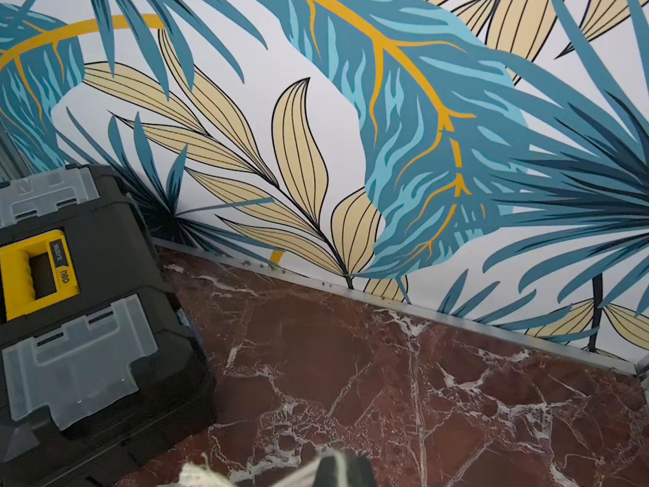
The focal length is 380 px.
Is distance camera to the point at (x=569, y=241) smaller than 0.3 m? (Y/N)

N

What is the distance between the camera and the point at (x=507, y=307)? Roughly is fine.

0.64 m

